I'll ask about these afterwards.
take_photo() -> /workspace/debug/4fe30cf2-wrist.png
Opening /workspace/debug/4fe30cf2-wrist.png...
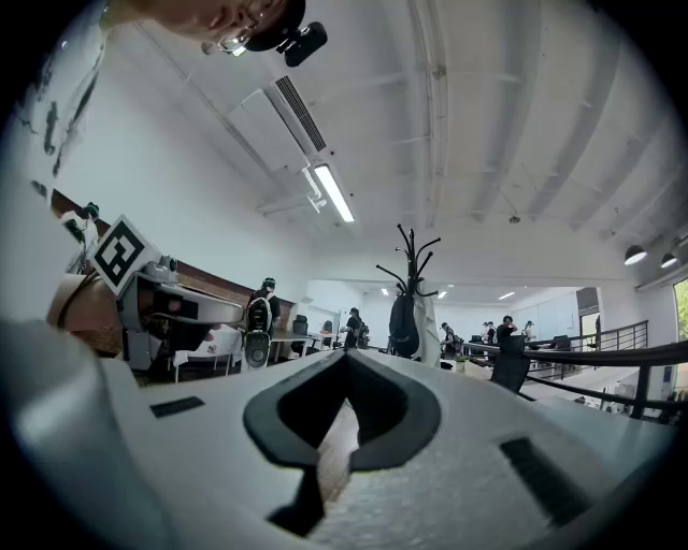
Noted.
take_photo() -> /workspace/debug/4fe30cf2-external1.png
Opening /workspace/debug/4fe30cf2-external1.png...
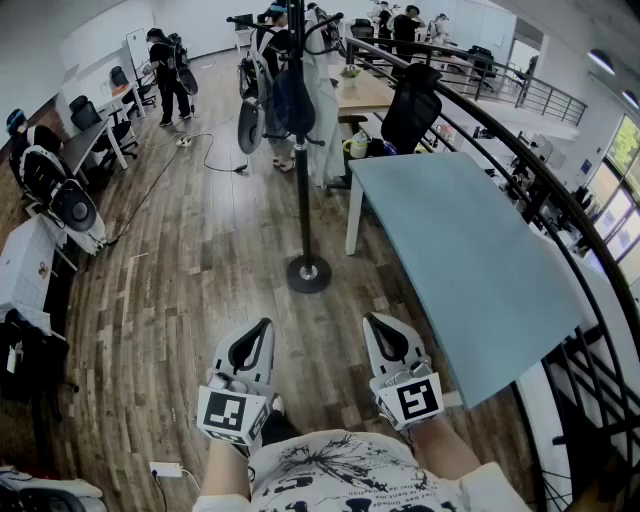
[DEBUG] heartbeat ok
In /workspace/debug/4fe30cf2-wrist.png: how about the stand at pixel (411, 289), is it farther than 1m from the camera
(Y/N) N
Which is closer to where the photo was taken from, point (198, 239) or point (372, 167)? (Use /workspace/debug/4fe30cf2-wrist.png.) point (198, 239)
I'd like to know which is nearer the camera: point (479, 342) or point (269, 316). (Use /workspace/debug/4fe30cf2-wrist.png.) point (269, 316)
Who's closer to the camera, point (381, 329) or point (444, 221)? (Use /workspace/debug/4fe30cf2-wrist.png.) point (444, 221)
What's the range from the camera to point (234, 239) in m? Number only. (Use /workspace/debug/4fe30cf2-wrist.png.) 2.44
